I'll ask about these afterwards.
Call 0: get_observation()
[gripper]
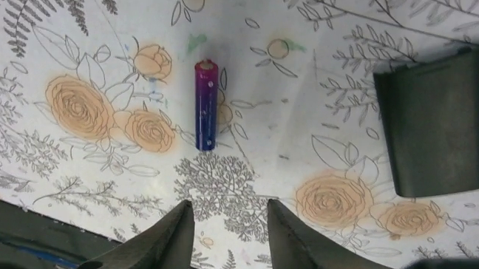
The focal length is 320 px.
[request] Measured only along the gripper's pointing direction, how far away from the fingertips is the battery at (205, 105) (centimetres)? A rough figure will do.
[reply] 3 centimetres.
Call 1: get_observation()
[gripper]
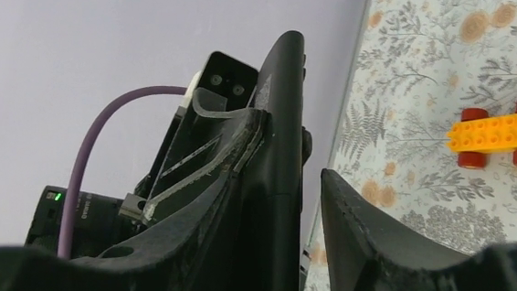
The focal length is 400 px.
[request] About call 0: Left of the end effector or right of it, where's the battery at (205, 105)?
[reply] Left.
